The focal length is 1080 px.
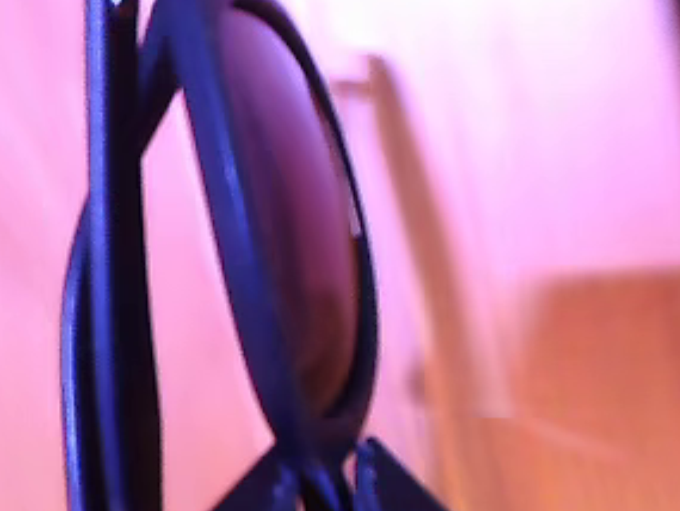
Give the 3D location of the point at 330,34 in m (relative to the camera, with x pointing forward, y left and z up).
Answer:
(0.185, 0.002, 0.038)

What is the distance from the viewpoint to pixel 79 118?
0.201 metres

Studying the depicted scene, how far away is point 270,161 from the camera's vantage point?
4.73 inches

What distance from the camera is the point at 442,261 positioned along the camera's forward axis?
18.6 cm

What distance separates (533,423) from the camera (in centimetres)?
18.6

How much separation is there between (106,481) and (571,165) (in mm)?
94

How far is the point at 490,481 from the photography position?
190 mm

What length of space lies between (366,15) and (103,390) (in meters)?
0.089

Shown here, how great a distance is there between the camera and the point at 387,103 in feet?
0.603

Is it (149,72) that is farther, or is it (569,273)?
(569,273)

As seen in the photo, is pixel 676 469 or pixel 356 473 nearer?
pixel 356 473

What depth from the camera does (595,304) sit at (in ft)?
0.589

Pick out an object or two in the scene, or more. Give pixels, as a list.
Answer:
- folded sunglasses (225,251)

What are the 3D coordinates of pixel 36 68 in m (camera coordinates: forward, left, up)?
(0.202, 0.058, 0.036)

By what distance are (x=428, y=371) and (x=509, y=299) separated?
0.019 meters

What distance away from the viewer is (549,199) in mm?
179

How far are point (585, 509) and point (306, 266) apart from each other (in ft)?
0.280

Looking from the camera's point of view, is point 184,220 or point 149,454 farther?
point 184,220
